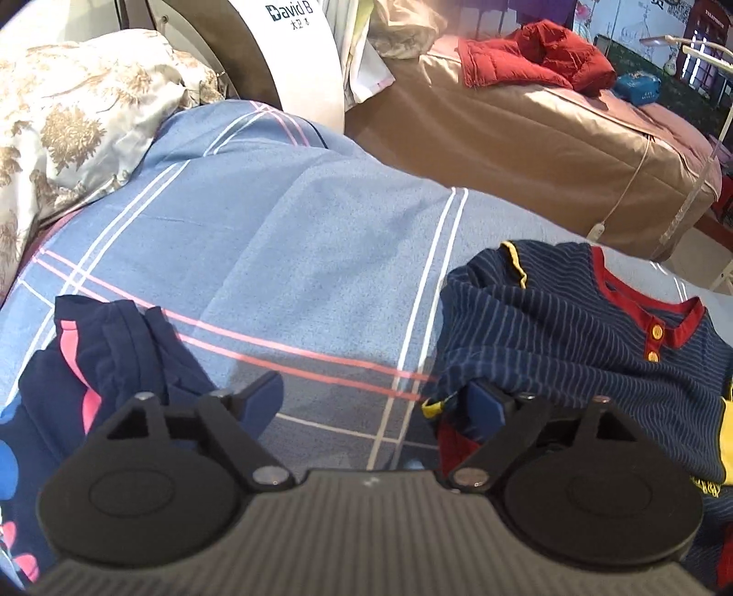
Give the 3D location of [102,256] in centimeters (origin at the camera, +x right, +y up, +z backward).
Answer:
(-21.4, 2.9, -20.3)

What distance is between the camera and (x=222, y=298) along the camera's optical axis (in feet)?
0.65

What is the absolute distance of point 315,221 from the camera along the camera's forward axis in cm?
24.1

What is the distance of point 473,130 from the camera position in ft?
2.47

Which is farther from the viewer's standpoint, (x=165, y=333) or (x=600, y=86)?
(x=600, y=86)

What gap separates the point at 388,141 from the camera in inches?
33.20

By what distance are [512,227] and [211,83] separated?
1.323 feet

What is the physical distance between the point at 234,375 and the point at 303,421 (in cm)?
4.6

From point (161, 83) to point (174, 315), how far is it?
275 mm

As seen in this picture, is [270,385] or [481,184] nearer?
[270,385]

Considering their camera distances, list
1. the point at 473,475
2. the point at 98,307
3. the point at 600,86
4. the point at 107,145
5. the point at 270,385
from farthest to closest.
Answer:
1. the point at 600,86
2. the point at 107,145
3. the point at 98,307
4. the point at 270,385
5. the point at 473,475

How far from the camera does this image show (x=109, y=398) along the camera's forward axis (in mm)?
130

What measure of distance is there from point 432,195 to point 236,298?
173mm

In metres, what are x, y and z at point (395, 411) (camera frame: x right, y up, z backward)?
(0.011, -0.062, -0.169)

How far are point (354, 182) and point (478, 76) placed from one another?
61.7 centimetres

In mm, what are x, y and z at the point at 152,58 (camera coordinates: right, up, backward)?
(-237, 252, -238)

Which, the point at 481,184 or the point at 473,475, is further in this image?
the point at 481,184

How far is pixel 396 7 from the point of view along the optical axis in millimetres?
579

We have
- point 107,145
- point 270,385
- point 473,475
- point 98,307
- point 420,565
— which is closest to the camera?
point 420,565

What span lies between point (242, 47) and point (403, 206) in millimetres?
366

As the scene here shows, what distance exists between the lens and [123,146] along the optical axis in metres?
0.26

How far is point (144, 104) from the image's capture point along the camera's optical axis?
0.25 metres

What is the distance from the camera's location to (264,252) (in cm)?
22.2
